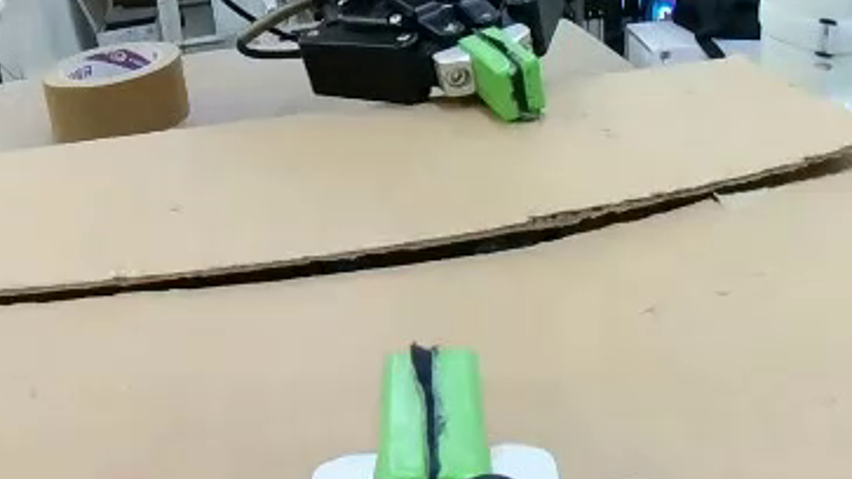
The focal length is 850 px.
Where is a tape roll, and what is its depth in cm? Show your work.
Position in the image: (111, 90)
Opposite edges: (45, 100), (184, 80)
Size in the image = √((184 - 45)² + (100 - 80)²) = 140 px
Actual size ≈ 10.7 cm
Depth = focal length · actual size / size in the image = 850 · 10.7 / 140 = 65.0 cm
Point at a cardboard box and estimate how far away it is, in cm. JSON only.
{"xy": [747, 322], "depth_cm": 17.6}
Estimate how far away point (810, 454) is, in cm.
13.6
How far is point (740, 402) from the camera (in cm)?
15.3
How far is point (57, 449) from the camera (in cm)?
15.7
